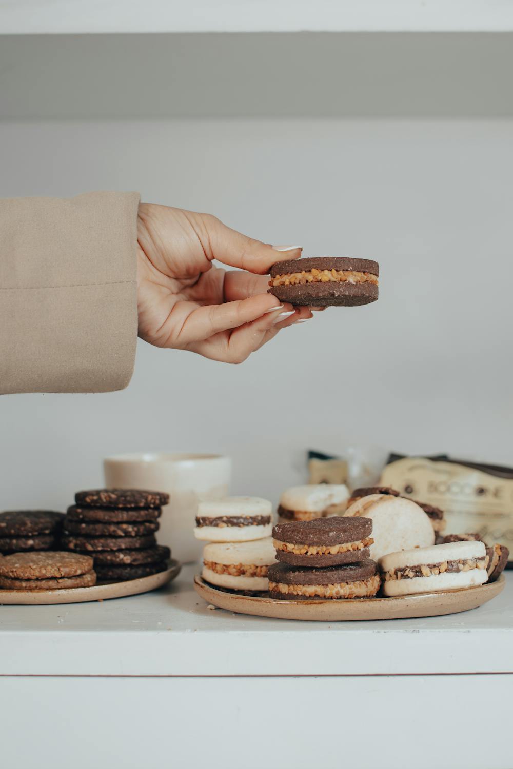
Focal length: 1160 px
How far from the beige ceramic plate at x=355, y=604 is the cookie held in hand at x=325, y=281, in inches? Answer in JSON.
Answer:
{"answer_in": 7.3}
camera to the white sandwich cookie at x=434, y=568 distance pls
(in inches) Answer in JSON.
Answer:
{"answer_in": 27.0}
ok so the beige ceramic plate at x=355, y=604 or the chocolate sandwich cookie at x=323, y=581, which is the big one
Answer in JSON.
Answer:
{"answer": "beige ceramic plate"}
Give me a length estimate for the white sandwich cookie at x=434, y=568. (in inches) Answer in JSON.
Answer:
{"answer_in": 2.5}
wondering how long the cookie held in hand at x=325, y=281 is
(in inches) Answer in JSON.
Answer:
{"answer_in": 2.5}
